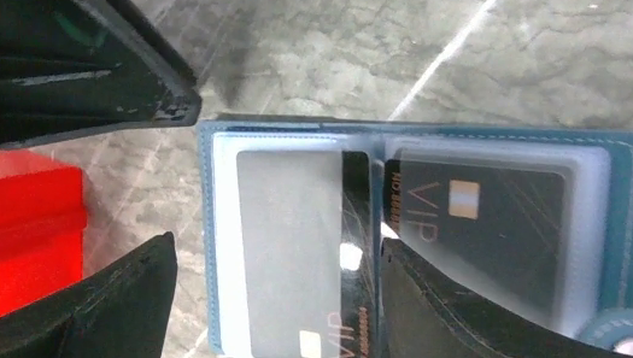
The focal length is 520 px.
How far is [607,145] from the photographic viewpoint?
149mm

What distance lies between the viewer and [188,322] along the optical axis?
0.250 metres

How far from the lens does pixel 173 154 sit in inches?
9.35

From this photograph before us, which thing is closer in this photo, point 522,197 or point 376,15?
point 522,197

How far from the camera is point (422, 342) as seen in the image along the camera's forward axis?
9.8cm

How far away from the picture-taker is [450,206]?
0.164 meters

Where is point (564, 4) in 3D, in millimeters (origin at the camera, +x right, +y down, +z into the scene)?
(70, -50, 151)

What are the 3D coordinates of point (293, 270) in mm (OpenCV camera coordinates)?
(-9, 35, 198)

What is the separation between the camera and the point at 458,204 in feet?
0.531

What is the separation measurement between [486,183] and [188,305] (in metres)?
0.156

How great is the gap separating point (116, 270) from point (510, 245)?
0.109m

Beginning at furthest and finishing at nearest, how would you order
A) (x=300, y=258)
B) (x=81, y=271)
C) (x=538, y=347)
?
(x=81, y=271)
(x=300, y=258)
(x=538, y=347)

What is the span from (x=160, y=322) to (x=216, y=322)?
0.095 metres

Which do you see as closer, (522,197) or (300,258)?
(522,197)

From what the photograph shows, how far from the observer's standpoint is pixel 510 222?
0.154 m

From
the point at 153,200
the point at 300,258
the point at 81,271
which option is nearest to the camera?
the point at 300,258

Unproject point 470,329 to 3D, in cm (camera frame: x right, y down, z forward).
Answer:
(2.4, 2.3, 8.2)

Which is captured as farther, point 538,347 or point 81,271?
point 81,271

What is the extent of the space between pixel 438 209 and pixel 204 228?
10.4cm

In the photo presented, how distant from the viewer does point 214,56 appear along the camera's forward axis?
0.216m

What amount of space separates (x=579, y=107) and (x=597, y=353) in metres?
0.101

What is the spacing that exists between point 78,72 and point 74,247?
0.458 ft

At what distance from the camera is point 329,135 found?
186 millimetres
